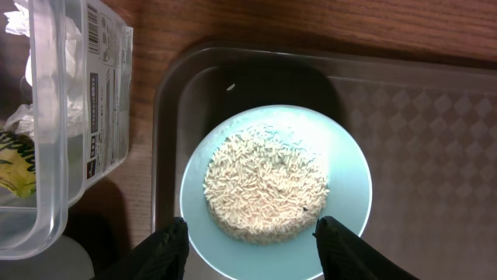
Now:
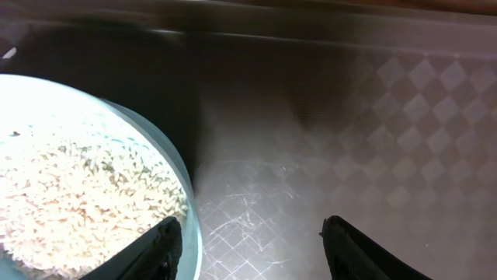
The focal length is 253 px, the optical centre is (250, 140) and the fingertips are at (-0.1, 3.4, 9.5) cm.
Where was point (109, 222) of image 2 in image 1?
[282, 198]
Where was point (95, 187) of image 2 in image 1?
[275, 175]
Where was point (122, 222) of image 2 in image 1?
[290, 199]
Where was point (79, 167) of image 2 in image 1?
[266, 162]
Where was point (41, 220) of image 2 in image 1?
[245, 197]
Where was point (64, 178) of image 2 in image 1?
[257, 169]
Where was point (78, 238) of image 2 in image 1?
[265, 208]
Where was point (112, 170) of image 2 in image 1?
[284, 164]
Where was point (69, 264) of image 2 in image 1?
[257, 225]
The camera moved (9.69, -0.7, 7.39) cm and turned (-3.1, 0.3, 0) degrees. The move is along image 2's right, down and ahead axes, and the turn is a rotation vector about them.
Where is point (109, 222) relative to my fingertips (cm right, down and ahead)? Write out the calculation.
Match in image 1: (282, 198)
Lens distortion: small
Without the rotation = (282, 198) rotated by (3.1, -0.3, 0) degrees = (280, 184)
Disparity in x = 280 − 109 = 171 px
Pixels from centre = 280 − 250 = 30 px
Depth = (focal length × move right − pixels from centre × move ahead) / disparity = (253 × 9.69 − 30 × 7.39) / 171 = (2451.57 − 221.7) / 171 = 2229.87 / 171 = 13.0 cm
Right of the camera ≈ -7.4 cm
Down from the camera ≈ 4.3 cm
From the fingertips = (right, down, depth) − fingertips = (-7.4, 4.3, 13.0) − (-0.1, 3.4, 9.5) = (-7.3, 0.9, 3.5) cm
Between the fingers? no
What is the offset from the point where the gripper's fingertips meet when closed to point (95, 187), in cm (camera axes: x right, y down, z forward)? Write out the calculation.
Match in image 1: (275, 175)
Lens distortion: small
Without the rotation = (275, 175) rotated by (3.1, -0.3, 0) degrees = (274, 161)
Disparity in x = 274 − 95 = 179 px
Pixels from centre = 274 − 250 = 24 px
Depth = (focal length × move right − pixels from centre × move ahead) / disparity = (253 × 9.69 − 24 × 7.39) / 179 = (2451.57 − 177.36) / 179 = 2274.21 / 179 = 12.7 cm
Right of the camera = (x − centre x) × depth / focal length = (95 − 250) × 12.7 / 253 = -7.8 cm
Down from the camera = (y − centre y) × depth / focal length = (187 − 140) × 12.7 / 253 = 2.4 cm
From the fingertips = (right, down, depth) − fingertips = (-7.8, 2.4, 12.7) − (-0.1, 3.4, 9.5) = (-7.7, -1.0, 3.2) cm
Between the fingers? no
